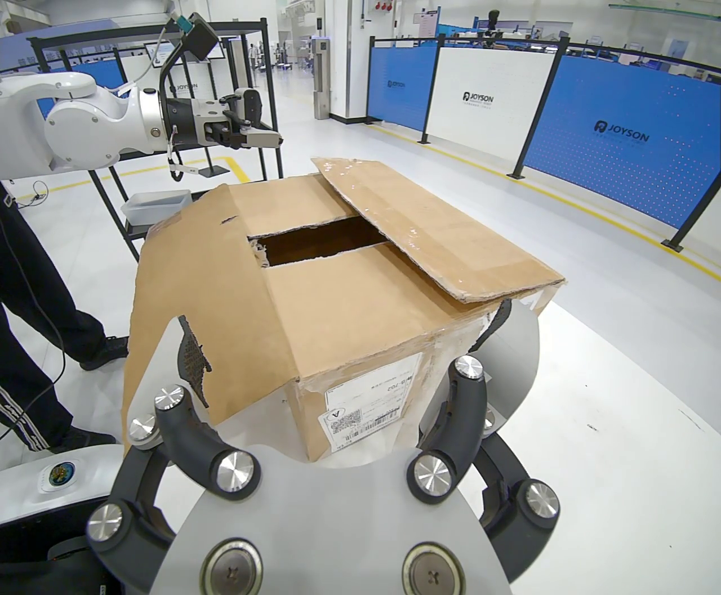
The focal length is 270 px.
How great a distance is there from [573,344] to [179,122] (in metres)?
0.634

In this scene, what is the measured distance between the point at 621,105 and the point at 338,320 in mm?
3009

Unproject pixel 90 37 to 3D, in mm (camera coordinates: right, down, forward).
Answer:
(-880, -886, 823)

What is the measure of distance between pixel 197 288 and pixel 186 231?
0.105 metres

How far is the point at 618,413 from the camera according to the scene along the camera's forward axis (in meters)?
0.298

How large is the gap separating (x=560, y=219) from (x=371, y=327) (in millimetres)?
2537

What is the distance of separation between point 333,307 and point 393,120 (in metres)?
4.584

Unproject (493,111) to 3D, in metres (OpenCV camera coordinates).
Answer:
(1.544, -1.864, 2.659)

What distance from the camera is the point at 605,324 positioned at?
1247 mm

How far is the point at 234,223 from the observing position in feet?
0.932

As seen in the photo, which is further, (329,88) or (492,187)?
(329,88)

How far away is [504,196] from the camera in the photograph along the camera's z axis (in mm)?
2283

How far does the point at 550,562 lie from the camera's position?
0.204m

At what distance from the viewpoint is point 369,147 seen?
10.604ft

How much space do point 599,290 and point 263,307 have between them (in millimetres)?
1936

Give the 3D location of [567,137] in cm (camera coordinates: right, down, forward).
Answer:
(195.3, -135.2, 218.3)

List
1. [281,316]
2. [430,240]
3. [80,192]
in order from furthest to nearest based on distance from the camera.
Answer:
[80,192], [430,240], [281,316]

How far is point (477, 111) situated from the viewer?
2.810 meters

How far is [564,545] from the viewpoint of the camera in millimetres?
212

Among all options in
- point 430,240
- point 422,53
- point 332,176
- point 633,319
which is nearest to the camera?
point 430,240

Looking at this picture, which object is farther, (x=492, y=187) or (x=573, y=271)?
(x=492, y=187)

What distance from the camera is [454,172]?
2.664 meters

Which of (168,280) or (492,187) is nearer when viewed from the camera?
(168,280)
